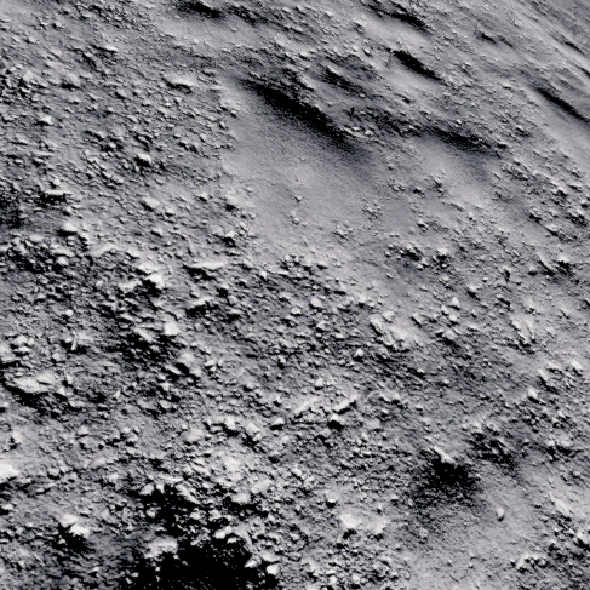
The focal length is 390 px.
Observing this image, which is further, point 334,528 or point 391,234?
point 391,234

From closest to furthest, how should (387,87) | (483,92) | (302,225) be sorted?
(302,225) < (387,87) < (483,92)

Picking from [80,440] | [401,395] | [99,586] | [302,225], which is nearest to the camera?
[99,586]

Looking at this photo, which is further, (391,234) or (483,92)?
(483,92)

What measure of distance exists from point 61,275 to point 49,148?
88cm

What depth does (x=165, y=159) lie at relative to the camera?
8.22 ft

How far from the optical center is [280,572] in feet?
5.76

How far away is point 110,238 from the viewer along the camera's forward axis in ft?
7.08

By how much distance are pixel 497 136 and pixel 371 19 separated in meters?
1.99

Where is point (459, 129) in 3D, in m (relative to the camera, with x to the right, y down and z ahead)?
(1.68, -1.70, 3.84)

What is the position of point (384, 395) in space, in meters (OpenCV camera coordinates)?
(0.51, 0.57, 2.28)

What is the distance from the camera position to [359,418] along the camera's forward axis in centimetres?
217

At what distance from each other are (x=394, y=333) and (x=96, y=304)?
1.73m

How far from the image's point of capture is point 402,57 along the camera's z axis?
4132 mm

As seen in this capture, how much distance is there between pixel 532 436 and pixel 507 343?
604 mm

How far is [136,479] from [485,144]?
412cm

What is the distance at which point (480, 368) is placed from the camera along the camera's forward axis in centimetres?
258

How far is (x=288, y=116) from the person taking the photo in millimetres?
3080

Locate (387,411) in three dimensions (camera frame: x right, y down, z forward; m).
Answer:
(0.52, 0.65, 2.24)

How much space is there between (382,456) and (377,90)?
10.7ft

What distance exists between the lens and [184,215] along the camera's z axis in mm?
2373

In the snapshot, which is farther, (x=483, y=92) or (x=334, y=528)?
(x=483, y=92)

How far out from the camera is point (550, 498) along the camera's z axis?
2.32 m
